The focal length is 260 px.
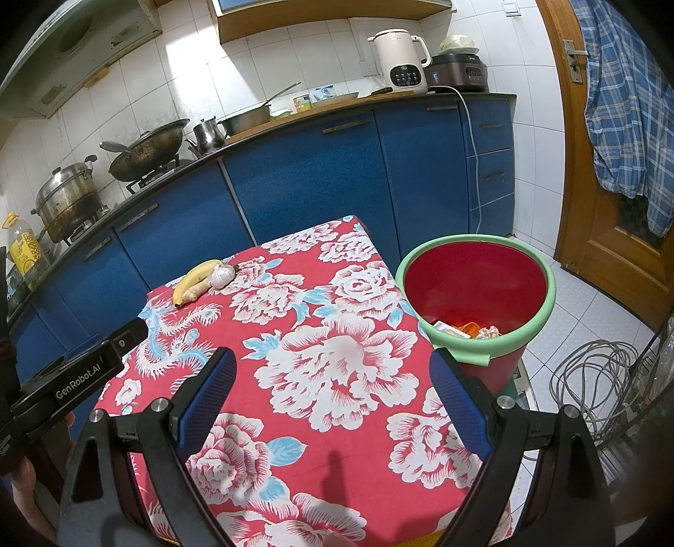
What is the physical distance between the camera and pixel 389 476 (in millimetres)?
160

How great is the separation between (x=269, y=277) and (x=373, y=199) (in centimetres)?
49.8

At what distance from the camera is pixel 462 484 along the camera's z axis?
0.135 metres

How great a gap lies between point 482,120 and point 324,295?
1.009m

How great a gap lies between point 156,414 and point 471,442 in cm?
10.7

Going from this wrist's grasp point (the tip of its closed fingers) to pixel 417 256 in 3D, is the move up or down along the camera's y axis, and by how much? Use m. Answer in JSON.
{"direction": "up", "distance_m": 0.075}

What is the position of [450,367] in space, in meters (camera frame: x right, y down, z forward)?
(0.047, 0.036, 0.092)

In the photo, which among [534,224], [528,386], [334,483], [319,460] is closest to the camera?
[334,483]

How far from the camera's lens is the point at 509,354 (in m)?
0.279

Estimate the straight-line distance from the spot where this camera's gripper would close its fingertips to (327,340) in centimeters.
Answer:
17.7

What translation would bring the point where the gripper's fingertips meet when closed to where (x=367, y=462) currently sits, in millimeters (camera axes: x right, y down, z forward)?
(26, 117, 46)

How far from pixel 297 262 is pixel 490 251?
1.168ft

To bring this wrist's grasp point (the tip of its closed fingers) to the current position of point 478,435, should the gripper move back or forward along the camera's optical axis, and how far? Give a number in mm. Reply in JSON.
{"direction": "back", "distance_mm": 66}

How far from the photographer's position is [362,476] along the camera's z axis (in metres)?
0.166

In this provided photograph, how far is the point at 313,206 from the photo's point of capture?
750mm

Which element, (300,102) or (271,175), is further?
(300,102)

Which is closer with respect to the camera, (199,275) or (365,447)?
(365,447)

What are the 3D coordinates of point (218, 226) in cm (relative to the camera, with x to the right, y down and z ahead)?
(-33.1, -15.0, 67.4)

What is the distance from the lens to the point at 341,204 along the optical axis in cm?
77.8

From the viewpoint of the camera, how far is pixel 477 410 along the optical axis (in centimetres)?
6.8

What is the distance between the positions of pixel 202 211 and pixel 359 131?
50.7 cm

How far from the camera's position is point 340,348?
0.940ft

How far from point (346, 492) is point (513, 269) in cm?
42.3

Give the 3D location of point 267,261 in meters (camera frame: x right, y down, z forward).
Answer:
(-0.136, -0.034, 0.505)

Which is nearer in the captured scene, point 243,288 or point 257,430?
point 257,430

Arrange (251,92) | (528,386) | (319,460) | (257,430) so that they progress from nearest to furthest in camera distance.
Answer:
(319,460)
(257,430)
(528,386)
(251,92)

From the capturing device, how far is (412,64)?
0.680m
